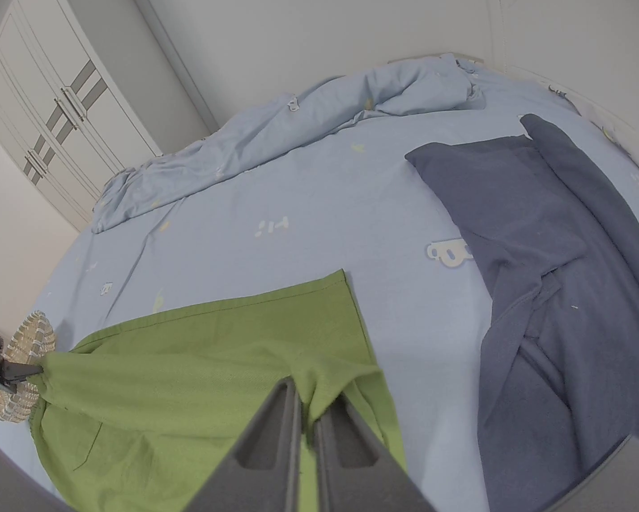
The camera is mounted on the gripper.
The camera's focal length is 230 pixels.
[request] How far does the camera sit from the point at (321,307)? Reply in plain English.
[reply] Estimated at 8.3 inches.
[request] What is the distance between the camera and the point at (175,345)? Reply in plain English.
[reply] 8.5 inches.
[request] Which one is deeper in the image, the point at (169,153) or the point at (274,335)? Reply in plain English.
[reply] The point at (169,153), it's more distant.
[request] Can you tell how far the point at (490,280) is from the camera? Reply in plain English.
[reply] 6.7 inches from the camera.
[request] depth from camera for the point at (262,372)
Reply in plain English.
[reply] It's 6.5 inches away.
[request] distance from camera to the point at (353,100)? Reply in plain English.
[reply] 18.2 inches from the camera.
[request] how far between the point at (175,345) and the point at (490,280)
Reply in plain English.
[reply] Close to 12.4 inches.
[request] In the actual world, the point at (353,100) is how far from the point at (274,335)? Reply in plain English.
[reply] 20.1 inches or so.
